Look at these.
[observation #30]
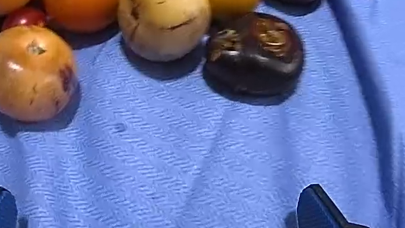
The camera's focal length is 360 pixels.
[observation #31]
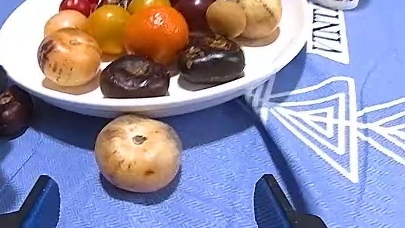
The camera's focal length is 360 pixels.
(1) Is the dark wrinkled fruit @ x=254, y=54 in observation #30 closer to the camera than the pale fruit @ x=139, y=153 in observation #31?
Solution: yes
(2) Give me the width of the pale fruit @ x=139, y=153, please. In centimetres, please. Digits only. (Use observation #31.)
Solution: 4
